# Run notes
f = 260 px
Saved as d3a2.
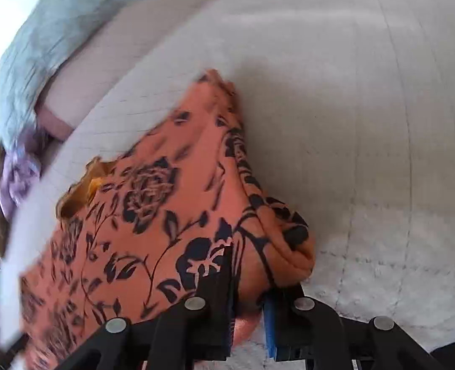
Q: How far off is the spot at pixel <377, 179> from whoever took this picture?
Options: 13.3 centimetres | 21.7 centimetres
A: 13.3 centimetres
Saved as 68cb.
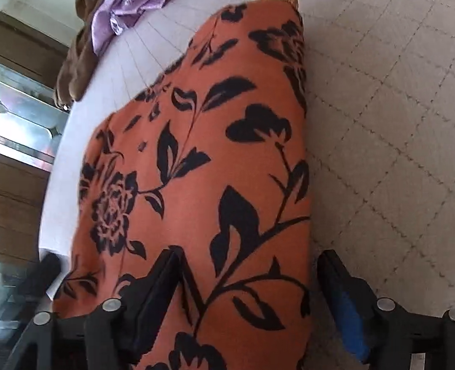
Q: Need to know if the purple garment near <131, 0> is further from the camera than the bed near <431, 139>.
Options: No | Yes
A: Yes
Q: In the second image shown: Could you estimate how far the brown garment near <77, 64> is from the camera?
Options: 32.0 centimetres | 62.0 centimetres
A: 62.0 centimetres
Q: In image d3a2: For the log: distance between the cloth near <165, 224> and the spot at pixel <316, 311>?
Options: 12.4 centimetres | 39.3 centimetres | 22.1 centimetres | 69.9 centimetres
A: 12.4 centimetres
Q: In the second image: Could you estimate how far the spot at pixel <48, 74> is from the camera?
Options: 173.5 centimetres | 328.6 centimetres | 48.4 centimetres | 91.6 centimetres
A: 91.6 centimetres
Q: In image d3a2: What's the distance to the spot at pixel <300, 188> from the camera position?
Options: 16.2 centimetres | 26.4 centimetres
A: 16.2 centimetres
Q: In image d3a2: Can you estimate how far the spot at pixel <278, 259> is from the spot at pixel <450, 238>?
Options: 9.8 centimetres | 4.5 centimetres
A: 9.8 centimetres
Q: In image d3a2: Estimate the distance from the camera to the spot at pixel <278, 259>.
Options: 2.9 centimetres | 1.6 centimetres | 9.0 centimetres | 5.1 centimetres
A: 9.0 centimetres
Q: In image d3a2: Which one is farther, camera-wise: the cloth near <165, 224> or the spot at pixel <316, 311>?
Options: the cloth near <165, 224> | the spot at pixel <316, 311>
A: the cloth near <165, 224>
